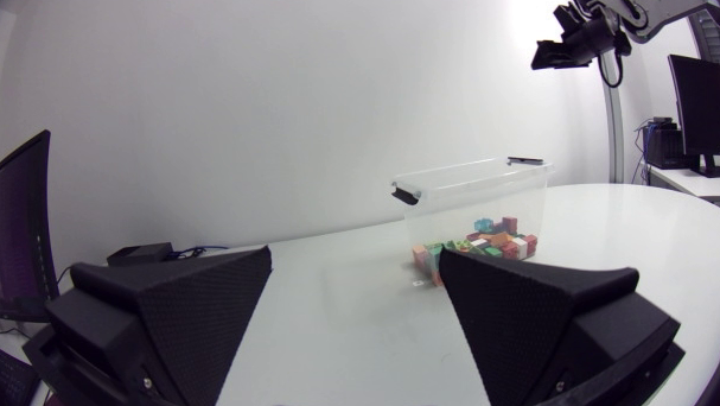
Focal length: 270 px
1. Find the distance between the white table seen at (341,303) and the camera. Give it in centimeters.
Maybe 43.3 cm.
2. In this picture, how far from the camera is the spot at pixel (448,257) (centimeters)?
Roughly 10.0 cm.
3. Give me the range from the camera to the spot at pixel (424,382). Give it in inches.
It's 9.5 in away.
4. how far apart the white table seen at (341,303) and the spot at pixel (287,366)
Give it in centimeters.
About 15.8 cm, straight-line.
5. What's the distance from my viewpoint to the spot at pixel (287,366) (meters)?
I'd estimate 0.293 m.
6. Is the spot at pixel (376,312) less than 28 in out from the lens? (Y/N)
Y
